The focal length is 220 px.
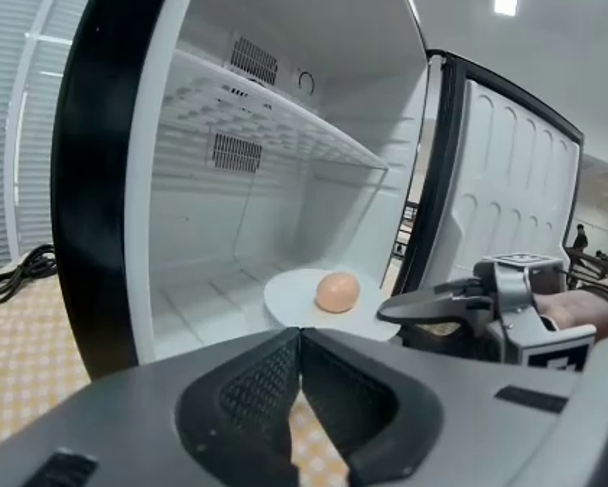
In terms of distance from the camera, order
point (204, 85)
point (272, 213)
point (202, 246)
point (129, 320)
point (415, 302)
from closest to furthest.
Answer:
point (129, 320)
point (204, 85)
point (415, 302)
point (202, 246)
point (272, 213)

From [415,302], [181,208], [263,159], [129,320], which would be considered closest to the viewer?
[129,320]

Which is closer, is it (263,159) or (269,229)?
(263,159)

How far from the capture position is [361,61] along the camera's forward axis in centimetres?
30.2

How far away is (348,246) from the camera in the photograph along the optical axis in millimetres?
410

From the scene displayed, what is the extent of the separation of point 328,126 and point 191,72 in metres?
0.123

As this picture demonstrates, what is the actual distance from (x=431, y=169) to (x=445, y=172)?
24mm

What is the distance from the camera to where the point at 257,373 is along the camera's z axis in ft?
0.239

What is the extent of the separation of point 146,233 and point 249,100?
0.378 feet

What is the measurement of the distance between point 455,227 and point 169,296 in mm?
436

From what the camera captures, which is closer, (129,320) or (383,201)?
(129,320)

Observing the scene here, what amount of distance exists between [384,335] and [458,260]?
0.830ft

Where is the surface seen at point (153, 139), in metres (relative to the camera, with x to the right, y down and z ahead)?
(-0.046, -0.032, 0.054)

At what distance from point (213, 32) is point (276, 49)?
113 mm

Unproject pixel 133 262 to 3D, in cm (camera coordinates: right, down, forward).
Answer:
(-5.6, 0.7, 6.1)

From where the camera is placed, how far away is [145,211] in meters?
0.060

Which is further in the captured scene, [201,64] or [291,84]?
[291,84]

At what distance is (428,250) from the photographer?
342 mm

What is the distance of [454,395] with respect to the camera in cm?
4.9

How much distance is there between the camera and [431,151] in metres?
0.311

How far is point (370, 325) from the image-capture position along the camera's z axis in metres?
0.212

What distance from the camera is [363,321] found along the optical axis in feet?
0.719

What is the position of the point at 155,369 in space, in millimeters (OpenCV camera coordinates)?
(-50, 45, 61)
